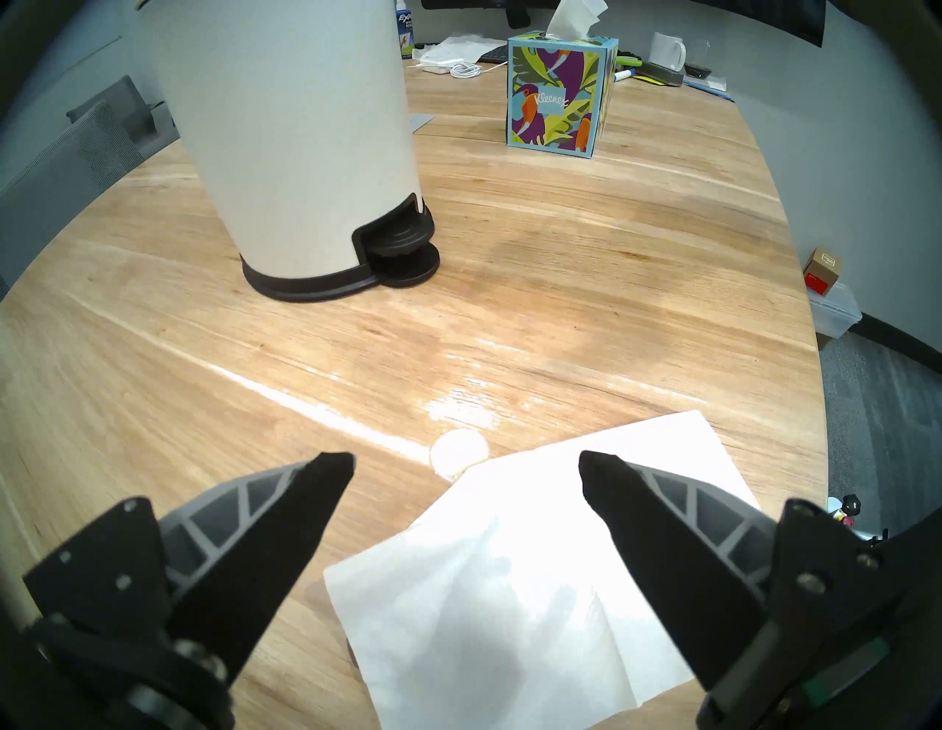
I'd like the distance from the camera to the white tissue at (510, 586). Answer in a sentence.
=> I'd say 158mm.
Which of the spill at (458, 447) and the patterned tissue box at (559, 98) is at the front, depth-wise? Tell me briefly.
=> Closer: the spill
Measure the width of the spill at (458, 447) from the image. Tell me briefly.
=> Just about 33mm.
